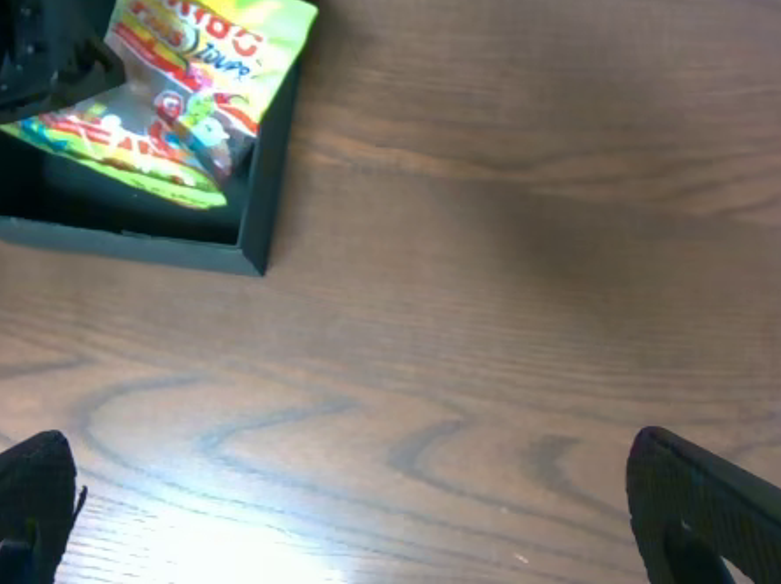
Prompt: The box at column 37, row 200: nearer than 70 cm to the end effector's fingertips? Answer yes or no.
Response: yes

